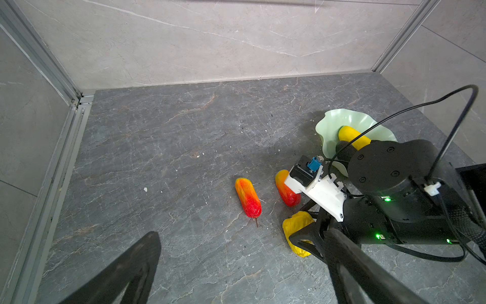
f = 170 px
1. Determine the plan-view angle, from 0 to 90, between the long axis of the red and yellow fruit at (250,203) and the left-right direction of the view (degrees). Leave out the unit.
65
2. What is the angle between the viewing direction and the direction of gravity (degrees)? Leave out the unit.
34
